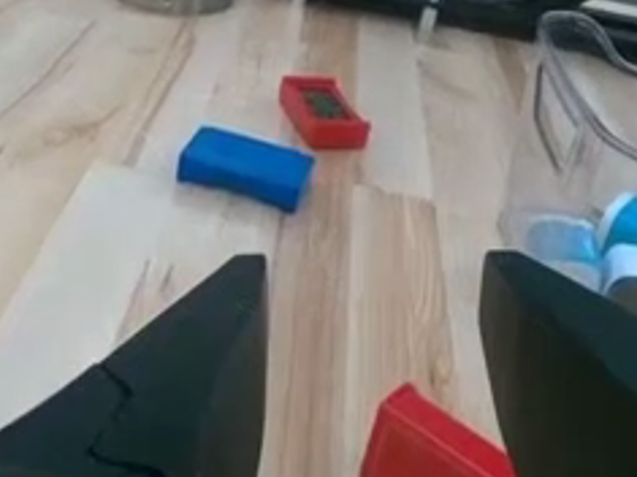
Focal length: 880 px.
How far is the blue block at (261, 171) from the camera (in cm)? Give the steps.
True size ≈ 6.4 cm
Endpoints: (185, 150), (307, 185)
Apparent size = √((307 − 185)² + (185 − 150)²) = 127 px
Depth = focal length × true size ÷ apparent size = 880 × 6.4 ÷ 127 = 44.3 cm
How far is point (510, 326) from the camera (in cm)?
9.5
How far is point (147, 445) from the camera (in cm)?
6.0
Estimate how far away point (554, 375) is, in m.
0.08
